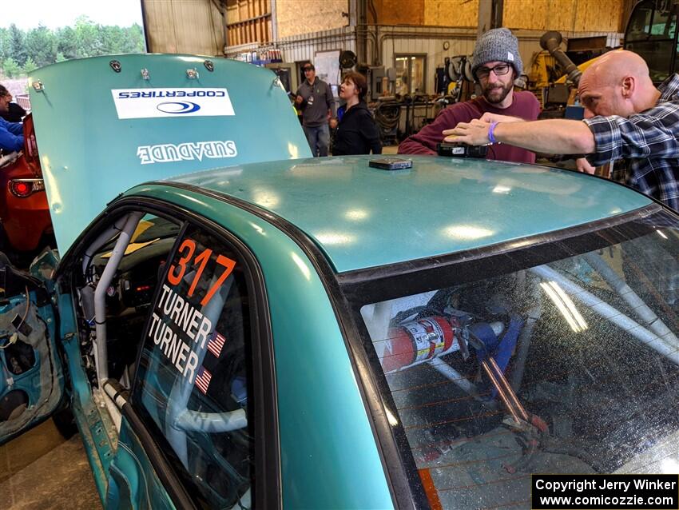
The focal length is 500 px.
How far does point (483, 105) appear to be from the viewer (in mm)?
2508

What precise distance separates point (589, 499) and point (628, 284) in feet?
1.84

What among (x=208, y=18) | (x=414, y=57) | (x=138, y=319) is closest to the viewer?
(x=138, y=319)

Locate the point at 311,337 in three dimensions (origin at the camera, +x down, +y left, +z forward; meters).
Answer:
(0.12, 0.04, 0.74)

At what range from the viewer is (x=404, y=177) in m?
1.30

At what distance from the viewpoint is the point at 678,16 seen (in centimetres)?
524

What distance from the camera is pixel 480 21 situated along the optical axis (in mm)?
8492

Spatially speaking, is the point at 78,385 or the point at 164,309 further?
the point at 78,385

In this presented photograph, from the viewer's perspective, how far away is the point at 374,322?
0.83 m

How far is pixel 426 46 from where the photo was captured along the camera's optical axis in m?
14.5

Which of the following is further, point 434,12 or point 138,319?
point 434,12

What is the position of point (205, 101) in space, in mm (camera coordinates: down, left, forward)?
(-885, 770, 2887)

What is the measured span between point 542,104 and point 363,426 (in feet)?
37.3

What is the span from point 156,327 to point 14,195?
10.4 feet

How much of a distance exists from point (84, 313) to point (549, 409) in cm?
169

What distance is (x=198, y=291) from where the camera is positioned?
41.1 inches

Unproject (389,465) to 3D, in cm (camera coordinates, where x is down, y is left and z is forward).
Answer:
(28, -7, 67)

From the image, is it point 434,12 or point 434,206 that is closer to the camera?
point 434,206

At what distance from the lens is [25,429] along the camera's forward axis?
6.07ft

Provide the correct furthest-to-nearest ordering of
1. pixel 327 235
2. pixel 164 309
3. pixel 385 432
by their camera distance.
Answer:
pixel 164 309
pixel 327 235
pixel 385 432

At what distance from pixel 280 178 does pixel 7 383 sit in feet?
4.34

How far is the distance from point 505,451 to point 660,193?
1262 mm

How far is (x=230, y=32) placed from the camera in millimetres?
18875
